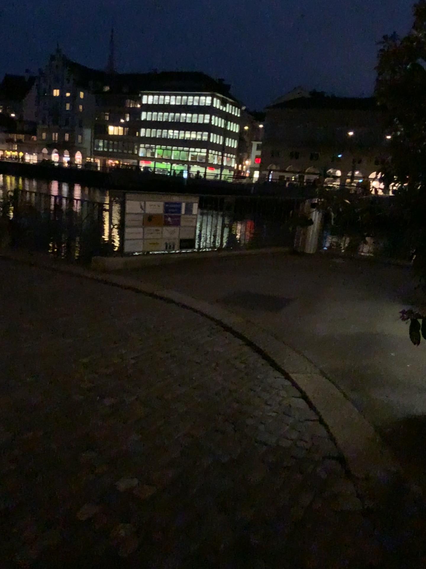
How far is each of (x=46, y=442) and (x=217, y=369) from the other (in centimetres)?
156

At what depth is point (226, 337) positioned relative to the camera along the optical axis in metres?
4.48

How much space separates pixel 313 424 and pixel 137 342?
1.80 meters

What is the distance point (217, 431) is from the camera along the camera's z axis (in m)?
2.68

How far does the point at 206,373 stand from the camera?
354cm

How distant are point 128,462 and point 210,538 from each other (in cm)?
62

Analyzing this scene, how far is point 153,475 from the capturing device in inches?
85.8

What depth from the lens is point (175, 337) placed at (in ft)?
14.3

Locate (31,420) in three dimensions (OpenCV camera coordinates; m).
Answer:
(-0.99, 0.77, 2.57)

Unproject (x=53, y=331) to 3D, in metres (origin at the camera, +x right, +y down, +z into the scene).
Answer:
(-1.41, 0.47, 4.17)

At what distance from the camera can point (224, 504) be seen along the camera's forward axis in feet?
6.66

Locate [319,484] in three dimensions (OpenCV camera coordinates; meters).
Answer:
(0.51, 0.98, 2.25)

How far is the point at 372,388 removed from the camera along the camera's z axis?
11.3 ft

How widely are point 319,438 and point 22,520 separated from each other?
1613mm

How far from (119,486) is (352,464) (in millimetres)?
1197

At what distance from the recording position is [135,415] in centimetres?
277

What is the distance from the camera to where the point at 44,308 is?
4.89 m
